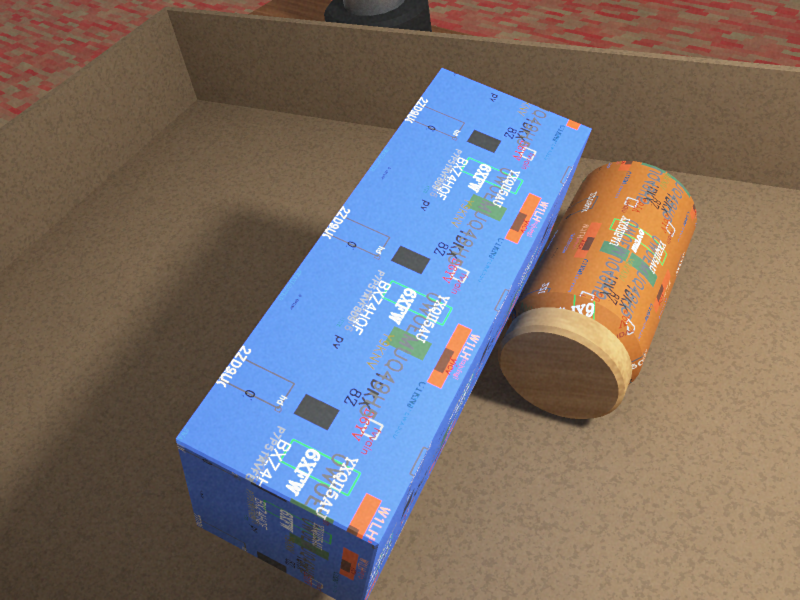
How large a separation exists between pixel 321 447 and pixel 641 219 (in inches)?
8.09

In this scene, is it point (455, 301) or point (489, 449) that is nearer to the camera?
point (455, 301)

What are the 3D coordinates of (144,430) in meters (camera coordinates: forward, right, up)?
(0.420, -0.125, -0.064)

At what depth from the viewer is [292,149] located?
0.587 m

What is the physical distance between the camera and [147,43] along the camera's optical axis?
600mm

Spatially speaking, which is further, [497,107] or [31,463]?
[31,463]

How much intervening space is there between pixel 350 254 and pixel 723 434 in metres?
0.187

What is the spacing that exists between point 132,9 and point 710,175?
7.968 ft

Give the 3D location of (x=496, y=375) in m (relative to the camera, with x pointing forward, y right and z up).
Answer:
(0.414, 0.046, -0.036)

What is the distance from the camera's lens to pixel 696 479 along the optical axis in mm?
357

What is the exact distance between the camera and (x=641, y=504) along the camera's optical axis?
1.157ft

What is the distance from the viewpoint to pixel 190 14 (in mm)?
602

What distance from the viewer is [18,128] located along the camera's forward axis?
1.709 ft

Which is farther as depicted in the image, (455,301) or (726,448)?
(726,448)

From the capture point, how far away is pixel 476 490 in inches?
14.51

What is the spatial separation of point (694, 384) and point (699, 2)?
1.971m

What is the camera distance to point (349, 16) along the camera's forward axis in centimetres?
65.3

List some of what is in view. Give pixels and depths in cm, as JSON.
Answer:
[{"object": "jar", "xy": [599, 291], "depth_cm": 36.0}]
